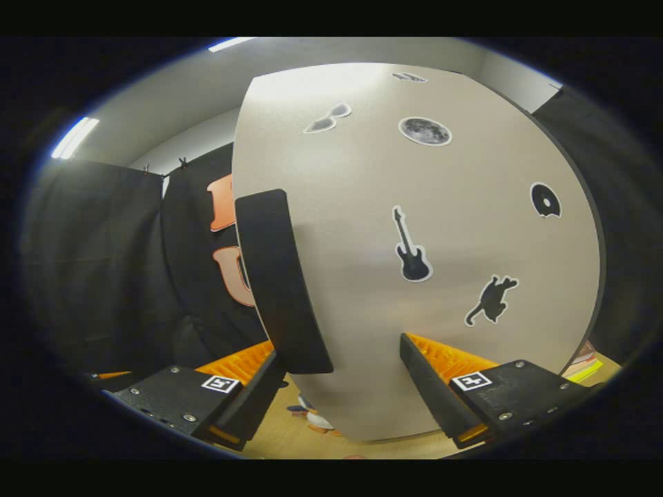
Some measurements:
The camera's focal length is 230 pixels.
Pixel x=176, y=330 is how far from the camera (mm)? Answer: Roughly 835 millimeters
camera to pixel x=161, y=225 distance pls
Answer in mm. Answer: Roughly 919 millimeters
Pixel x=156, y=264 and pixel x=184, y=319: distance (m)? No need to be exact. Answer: Roughly 0.35 meters
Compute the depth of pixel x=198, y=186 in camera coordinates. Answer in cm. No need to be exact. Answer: Roughly 93 centimeters
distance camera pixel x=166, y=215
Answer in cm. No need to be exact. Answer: Roughly 93 centimeters
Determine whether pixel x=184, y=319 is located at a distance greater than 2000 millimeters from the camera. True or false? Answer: False
